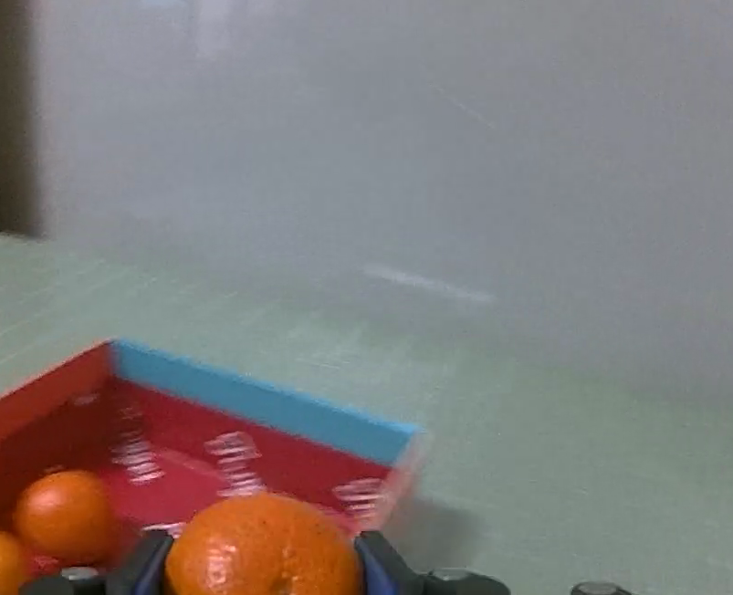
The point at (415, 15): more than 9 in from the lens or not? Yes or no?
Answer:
yes
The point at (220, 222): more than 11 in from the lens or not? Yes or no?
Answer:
yes
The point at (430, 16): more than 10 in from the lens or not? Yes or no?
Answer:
yes
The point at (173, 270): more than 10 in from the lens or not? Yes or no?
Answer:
yes
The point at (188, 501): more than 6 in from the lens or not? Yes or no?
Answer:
yes
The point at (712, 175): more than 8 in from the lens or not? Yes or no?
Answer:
yes
